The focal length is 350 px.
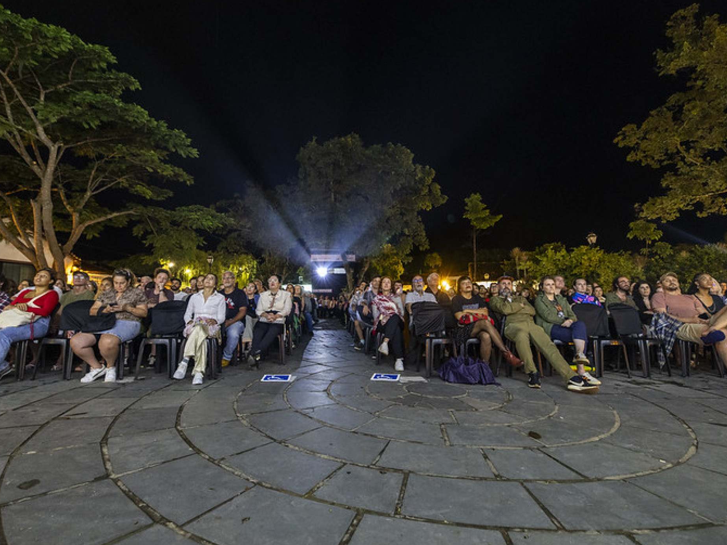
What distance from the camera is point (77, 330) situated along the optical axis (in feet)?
13.8

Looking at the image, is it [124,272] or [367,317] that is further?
[367,317]

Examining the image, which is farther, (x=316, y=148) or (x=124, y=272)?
(x=316, y=148)

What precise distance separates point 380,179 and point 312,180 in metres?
3.67

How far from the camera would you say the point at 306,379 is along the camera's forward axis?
437 cm

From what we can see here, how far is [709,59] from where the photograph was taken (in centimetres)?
1026

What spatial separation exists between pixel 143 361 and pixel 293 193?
15587 millimetres

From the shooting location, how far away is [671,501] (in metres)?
1.76

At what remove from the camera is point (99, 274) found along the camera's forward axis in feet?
67.3

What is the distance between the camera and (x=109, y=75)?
904cm

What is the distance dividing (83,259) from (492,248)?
43.5m

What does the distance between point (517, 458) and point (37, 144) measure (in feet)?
48.9

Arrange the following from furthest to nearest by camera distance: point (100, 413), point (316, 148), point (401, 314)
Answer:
point (316, 148) → point (401, 314) → point (100, 413)

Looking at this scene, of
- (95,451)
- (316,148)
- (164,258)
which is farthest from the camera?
(316,148)

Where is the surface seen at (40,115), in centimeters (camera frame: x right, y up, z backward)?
(-776, 377, -816)

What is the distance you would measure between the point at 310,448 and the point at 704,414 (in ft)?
11.2

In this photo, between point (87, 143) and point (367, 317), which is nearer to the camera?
point (367, 317)

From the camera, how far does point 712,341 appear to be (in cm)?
464

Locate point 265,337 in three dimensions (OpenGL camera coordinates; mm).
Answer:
(-1513, -988, -5411)

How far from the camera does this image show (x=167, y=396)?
137 inches

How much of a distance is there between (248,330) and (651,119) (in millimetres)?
16256

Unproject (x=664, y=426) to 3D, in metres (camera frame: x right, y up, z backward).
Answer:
(2.33, -1.19, -2.85)

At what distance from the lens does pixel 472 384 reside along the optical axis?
4.21 m
